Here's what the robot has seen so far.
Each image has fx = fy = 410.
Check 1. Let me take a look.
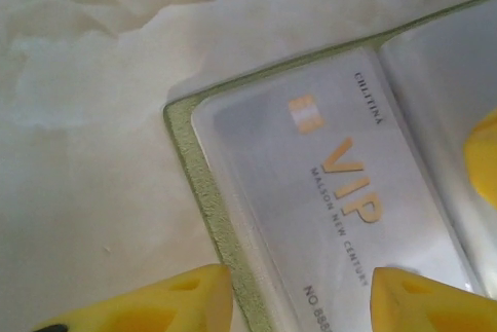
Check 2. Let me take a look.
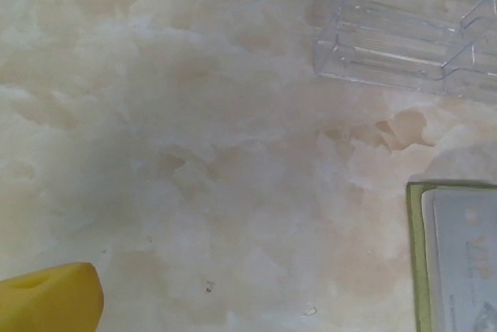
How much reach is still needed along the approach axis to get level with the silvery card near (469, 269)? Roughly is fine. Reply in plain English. 12 centimeters ahead.
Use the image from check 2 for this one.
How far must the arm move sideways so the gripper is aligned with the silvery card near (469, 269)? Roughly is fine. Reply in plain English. Roughly 10 centimeters right for the silvery card near (469, 269).
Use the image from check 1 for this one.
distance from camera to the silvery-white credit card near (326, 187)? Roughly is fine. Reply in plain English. The camera is 13 centimeters from the silvery-white credit card near (326, 187).
